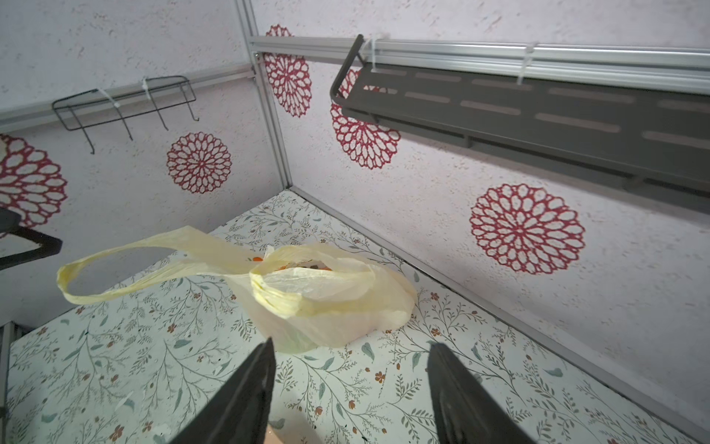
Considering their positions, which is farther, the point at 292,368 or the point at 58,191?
the point at 58,191

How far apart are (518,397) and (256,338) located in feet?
1.542

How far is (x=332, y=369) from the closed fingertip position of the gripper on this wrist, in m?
0.406

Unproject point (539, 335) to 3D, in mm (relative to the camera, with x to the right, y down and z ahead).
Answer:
(361, 213, 478)

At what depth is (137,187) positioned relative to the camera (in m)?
0.641

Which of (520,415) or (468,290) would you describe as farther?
(468,290)

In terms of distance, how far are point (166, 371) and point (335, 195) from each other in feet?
1.793

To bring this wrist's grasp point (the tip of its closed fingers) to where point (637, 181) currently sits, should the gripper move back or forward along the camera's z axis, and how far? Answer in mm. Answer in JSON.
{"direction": "forward", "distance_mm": 136}

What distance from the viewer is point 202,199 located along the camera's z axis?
2.521 feet

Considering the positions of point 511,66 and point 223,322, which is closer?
point 511,66

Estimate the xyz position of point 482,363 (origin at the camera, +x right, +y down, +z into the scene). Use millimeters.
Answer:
(229, 239, 435)

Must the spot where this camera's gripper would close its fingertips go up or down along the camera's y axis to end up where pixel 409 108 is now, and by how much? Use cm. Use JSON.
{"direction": "up", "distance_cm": 20.5}

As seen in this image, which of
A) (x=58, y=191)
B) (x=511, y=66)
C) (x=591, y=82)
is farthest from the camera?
(x=58, y=191)

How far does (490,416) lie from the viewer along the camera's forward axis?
6.1cm

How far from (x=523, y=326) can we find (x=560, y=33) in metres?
0.462

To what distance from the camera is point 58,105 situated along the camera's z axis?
1.560 feet

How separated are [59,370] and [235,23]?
32.09 inches

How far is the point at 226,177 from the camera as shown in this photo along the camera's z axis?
2.616 ft

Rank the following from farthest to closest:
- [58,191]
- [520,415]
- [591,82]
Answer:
[58,191], [520,415], [591,82]

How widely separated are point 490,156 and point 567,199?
123mm

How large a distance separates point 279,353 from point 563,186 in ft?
1.778

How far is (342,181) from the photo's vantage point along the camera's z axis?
2.379ft

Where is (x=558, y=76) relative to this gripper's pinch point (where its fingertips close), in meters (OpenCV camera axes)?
(0.236, -0.200, 0.188)

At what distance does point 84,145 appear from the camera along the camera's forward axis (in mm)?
542

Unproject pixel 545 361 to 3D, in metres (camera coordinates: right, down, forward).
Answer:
(0.336, 0.233, 0.429)

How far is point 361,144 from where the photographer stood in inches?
23.83

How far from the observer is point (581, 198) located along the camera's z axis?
35.5 centimetres
